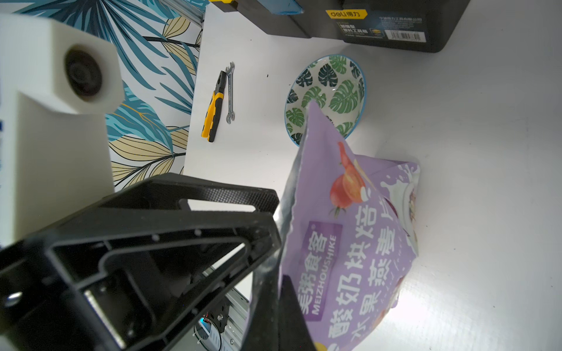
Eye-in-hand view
Q: What's the depth to the spot at (206, 141), in cm?
A: 57
Q: Depth comparison between the pouch at (350, 243) and the breakfast bowl at (328, 91): which is farther?
A: breakfast bowl
Q: What margin of depth does the spot at (336, 65) have over the spot at (104, 316), in cm?
A: 19
